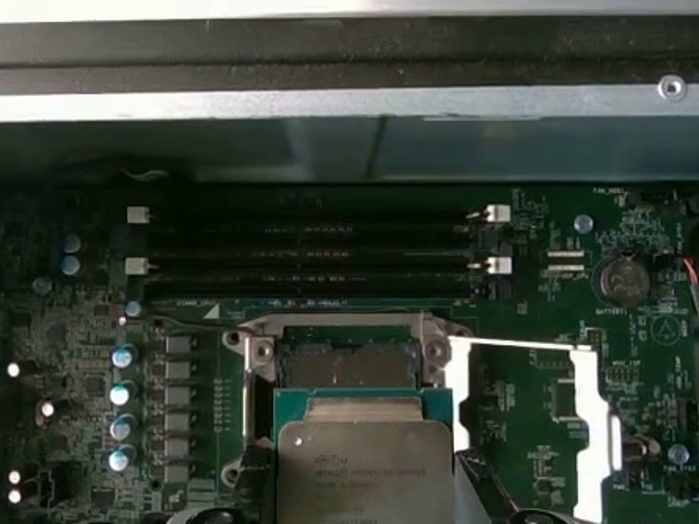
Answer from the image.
[INFO] depth of the cpu at (363, 496): 6 inches.
[INFO] point (189, 416) camera range: 10 inches.
[INFO] point (336, 228) camera depth: 10 inches.
[INFO] more distant of point (468, 226) / point (109, 27): Point (468, 226).
[INFO] camera depth of point (153, 209): 10 inches.
